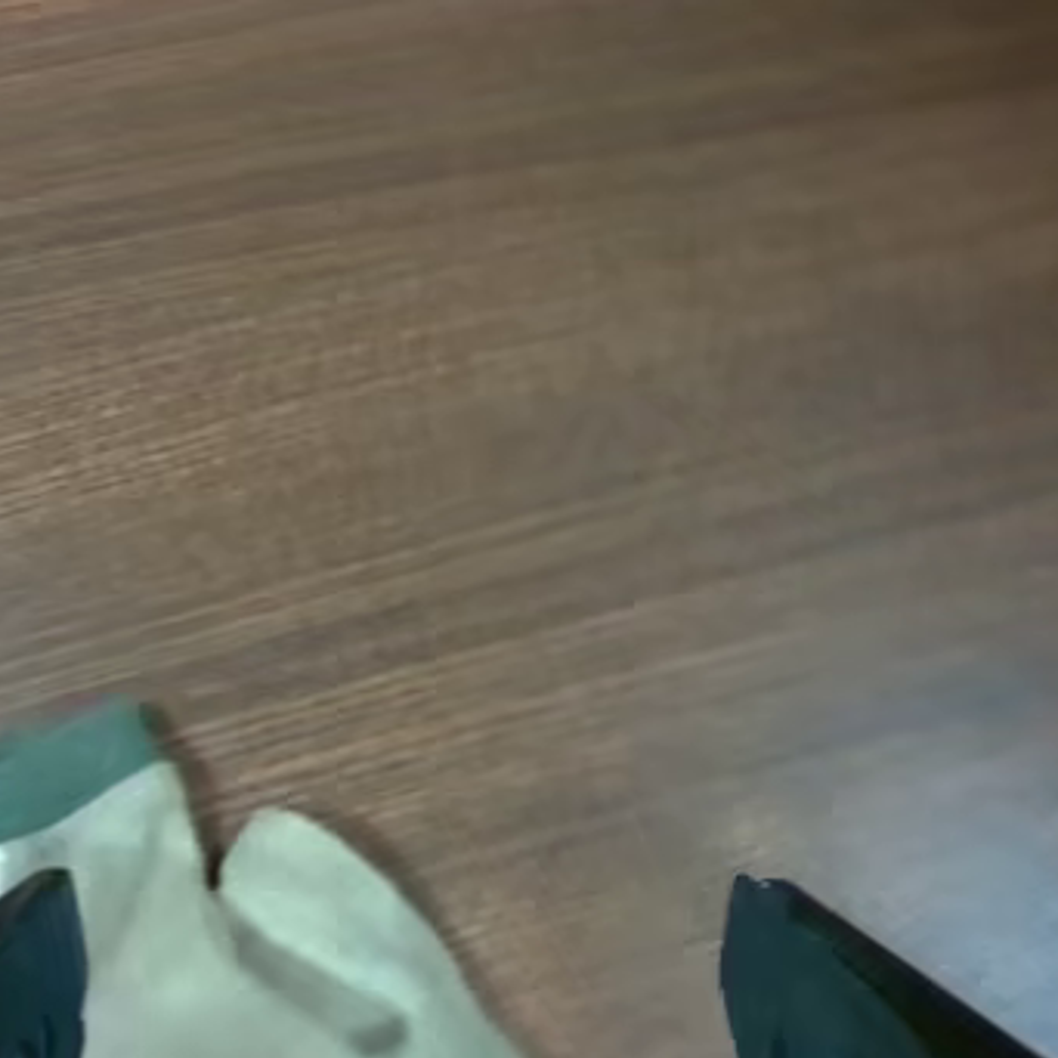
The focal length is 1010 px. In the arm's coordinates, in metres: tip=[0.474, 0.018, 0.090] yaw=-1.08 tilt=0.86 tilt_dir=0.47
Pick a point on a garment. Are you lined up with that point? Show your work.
Garment: pixel (283, 1000)
Spot straight below the gripper: (409, 967)
Offset right in the picture ≈ -0.023 m
Offset up in the picture ≈ -0.006 m
Picture right, in the arm's axes = (cos(yaw), sin(yaw)) = (cos(-1.08), sin(-1.08)) = (0.471, -0.882)
Picture up, in the arm's axes = (-sin(yaw), cos(yaw)) = (0.882, 0.471)
Move = offset right × picture right + offset up × picture up = -0.023 × (0.471, -0.882) + (-0.006) × (0.882, 0.471) = (-0.016, 0.017) m
Goal = tip + move = (0.474, 0.018) + (-0.016, 0.017) = (0.458, 0.035) m
Distance to move = √((-0.016)² + 0.017²) = 0.023 m
Lined up (within 0.02 m)? 0.023 ≥ 0.02, so no
